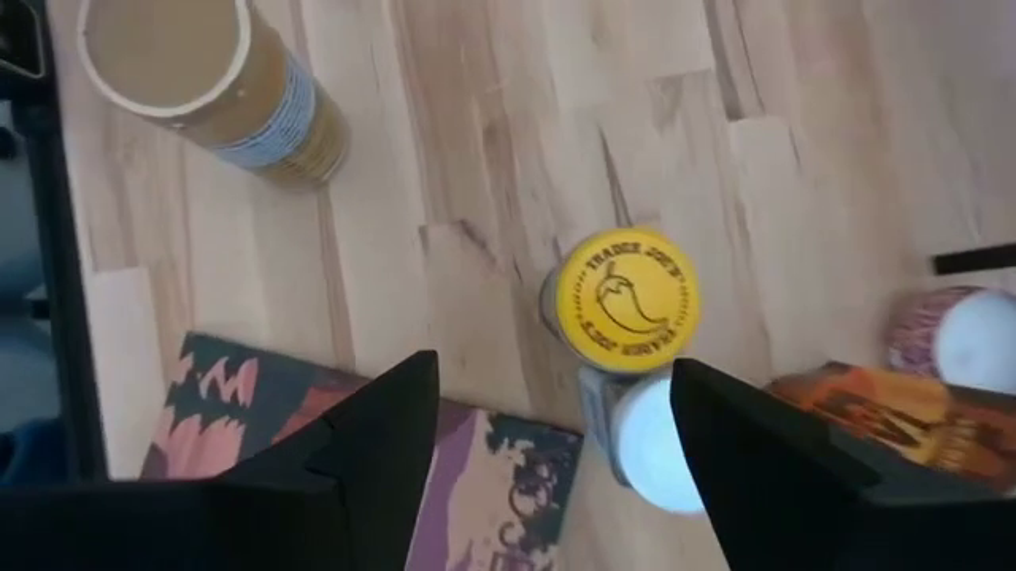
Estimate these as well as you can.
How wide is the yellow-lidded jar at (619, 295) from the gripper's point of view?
My estimate is 4.8 centimetres.

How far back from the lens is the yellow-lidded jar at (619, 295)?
Looks like 16.9 centimetres.

